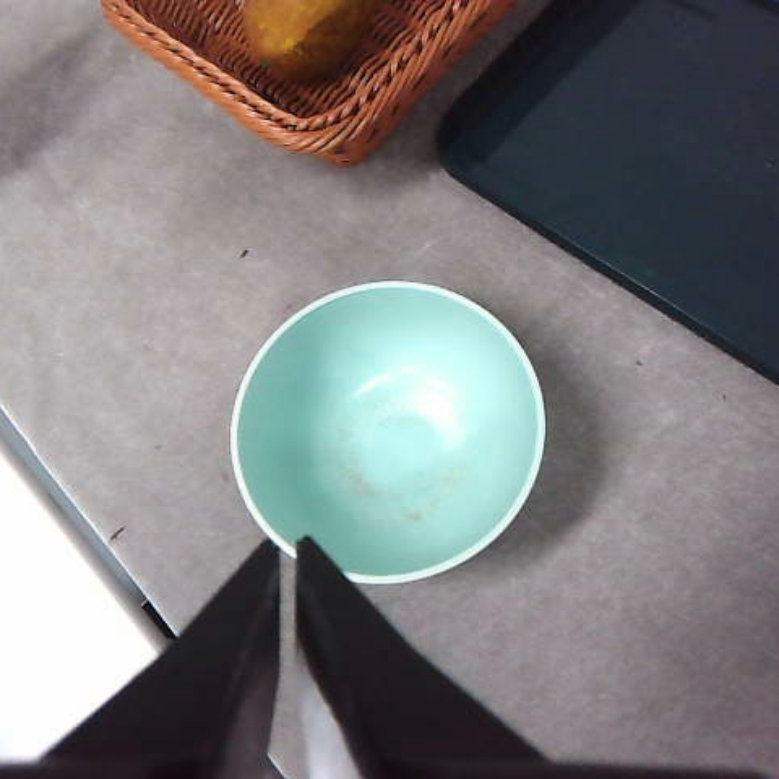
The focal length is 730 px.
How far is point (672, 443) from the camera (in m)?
0.298
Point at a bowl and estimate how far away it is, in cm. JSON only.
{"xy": [388, 417], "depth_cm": 33.1}
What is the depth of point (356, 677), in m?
0.079
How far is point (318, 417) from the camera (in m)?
0.334
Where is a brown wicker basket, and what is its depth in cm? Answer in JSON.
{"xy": [338, 120], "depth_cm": 32.4}
